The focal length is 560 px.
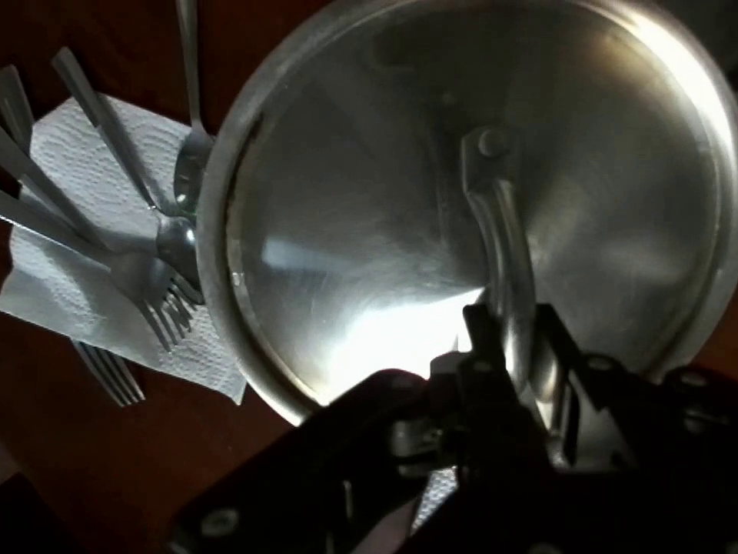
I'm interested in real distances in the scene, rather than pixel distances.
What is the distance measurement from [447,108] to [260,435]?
262 mm

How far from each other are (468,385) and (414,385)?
0.038ft

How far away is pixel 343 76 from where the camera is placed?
170mm

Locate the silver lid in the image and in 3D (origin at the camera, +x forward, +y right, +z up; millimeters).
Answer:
[406, 215], at (179, 12, 20)

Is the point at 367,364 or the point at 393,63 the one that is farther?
the point at 367,364

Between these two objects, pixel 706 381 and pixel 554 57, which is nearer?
pixel 706 381

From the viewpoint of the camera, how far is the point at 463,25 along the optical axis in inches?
6.49

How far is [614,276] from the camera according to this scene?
18.3cm

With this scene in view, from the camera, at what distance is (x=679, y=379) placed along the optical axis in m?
0.116

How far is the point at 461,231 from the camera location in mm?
178

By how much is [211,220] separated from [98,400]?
247 mm

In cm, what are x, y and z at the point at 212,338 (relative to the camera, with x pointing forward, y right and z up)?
(35.4, -9.6, -3.8)

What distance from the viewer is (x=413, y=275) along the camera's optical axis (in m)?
0.182

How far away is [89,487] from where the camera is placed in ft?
1.260

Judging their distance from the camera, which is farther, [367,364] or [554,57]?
[367,364]

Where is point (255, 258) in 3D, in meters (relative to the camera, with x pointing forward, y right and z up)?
(0.186, -0.037, 0.006)

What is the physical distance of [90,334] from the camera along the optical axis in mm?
343

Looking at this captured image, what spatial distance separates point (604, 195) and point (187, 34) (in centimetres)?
25.1
